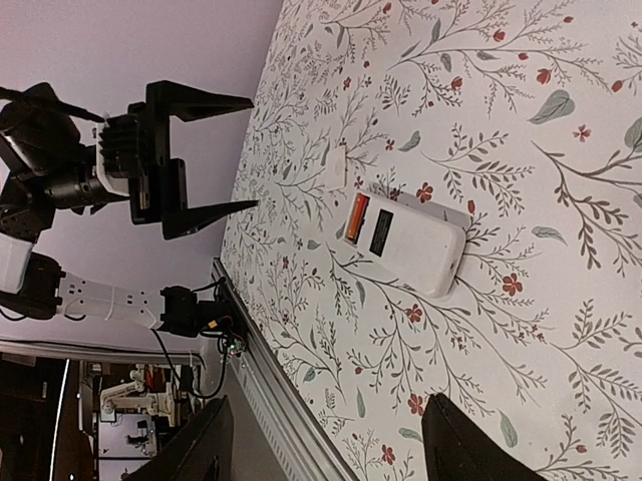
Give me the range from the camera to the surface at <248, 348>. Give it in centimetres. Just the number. 57.0
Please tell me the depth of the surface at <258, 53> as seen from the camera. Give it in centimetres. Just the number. 72.3
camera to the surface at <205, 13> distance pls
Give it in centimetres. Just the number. 64.2
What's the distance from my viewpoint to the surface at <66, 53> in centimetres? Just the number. 52.5
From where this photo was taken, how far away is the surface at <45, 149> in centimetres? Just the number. 20.9
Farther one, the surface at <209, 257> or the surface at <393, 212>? surface at <209, 257>
